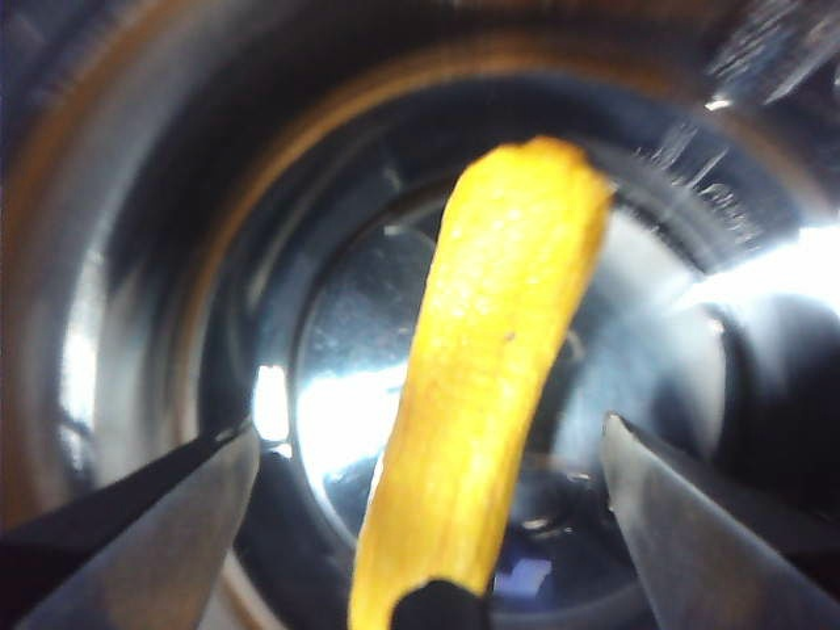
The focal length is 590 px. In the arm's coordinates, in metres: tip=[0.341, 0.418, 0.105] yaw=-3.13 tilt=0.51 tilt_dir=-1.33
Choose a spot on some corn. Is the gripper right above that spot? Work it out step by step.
Corn: pixel (494, 381)
Going straight down, the gripper lands at: (430, 427)
Error right in the image ≈ 0.014 m
Error up in the image ≈ 0.011 m
Image right, in the arm's axes = (cos(yaw), sin(yaw)) = (cos(-3.13), sin(-3.13)) = (-1.000, -0.012)
Image up, in the arm's axes = (-sin(yaw), cos(yaw)) = (0.012, -1.000)
Move = error right × image right + error up × image up = 0.014 × (-1.000, -0.012) + 0.011 × (0.012, -1.000) = (-0.014, -0.011) m
Target = tip + move = (0.341, 0.418) + (-0.014, -0.011) = (0.327, 0.407) m
Distance to move = √((-0.014)² + (-0.011)²) = 0.018 m
Lined up (within 0.02 m)? 0.018 < 0.02, so yes
